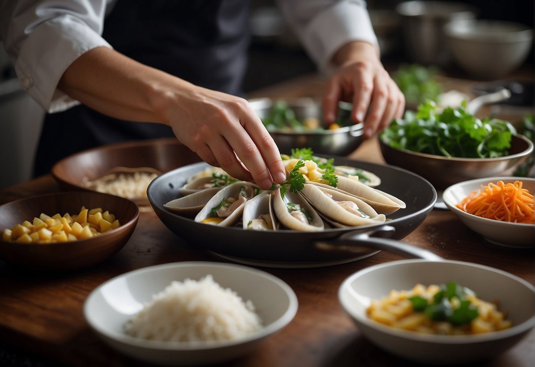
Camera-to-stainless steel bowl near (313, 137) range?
106.7 cm.
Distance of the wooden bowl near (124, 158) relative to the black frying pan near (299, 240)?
39.8 cm.
